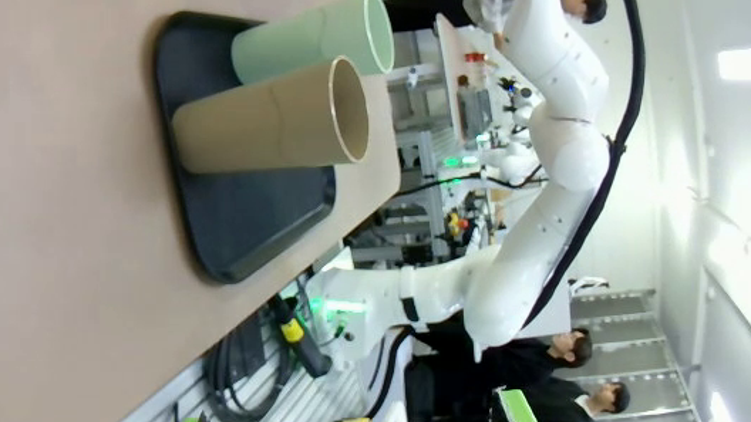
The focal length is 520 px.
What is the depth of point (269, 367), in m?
0.826
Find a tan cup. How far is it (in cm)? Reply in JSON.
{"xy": [300, 120], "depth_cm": 37.5}
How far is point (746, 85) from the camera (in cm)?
247.0
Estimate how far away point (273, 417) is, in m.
0.821
